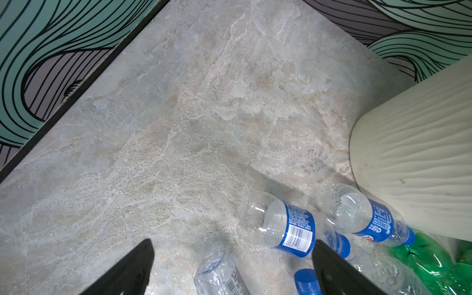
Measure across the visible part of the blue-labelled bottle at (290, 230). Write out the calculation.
True size: about 15.3 cm
Opposite edges: (243, 212), (349, 254)
Apparent size = sqrt((349 - 243)^2 + (254 - 212)^2) = 114 px
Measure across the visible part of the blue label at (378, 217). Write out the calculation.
True size: about 5.2 cm
Opposite edges: (369, 240), (384, 205)
Apparent size = sqrt((384 - 369)^2 + (240 - 205)^2) = 38 px
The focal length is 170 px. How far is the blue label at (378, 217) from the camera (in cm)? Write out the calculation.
Distance from the camera = focal length * true size / apparent size = 170 * 5.2 / 38 = 23.3 cm
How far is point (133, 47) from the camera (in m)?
0.262
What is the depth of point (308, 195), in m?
0.274
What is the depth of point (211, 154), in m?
0.252
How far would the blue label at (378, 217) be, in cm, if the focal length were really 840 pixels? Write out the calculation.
Distance from the camera = focal length * true size / apparent size = 840 * 5.2 / 38 = 114.9 cm
